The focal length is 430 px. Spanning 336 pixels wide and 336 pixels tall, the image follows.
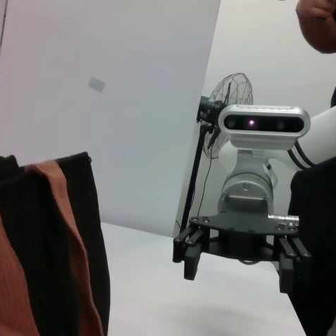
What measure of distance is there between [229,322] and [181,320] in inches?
2.58

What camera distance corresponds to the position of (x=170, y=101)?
2.687 ft

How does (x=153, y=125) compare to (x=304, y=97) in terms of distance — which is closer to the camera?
(x=153, y=125)

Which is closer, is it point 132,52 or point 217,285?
point 217,285

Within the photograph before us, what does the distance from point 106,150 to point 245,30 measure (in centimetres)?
116.5

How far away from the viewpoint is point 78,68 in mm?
819

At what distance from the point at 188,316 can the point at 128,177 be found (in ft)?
1.215

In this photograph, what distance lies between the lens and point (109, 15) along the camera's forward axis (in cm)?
80.0

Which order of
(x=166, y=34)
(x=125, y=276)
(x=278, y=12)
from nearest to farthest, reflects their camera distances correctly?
(x=125, y=276) → (x=166, y=34) → (x=278, y=12)

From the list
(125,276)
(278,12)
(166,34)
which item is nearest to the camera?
(125,276)

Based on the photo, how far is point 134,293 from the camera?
1.838ft

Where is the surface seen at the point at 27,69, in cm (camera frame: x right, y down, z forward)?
(-27.2, -19.0, 82.7)

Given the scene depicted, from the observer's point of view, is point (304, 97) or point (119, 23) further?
point (304, 97)

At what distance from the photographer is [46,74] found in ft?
2.706

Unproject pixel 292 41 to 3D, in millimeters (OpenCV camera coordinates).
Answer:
(514, -521, 1777)

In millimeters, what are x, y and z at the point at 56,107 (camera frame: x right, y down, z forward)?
(-216, -117, 832)

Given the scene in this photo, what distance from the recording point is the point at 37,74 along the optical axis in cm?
82.6

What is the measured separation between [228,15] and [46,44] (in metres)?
1.137

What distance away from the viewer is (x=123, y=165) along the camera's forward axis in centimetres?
84.2

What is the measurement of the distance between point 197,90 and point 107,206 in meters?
0.289

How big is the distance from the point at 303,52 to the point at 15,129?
4.380ft

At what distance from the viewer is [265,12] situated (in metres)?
1.763

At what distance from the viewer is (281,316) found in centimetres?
59.4
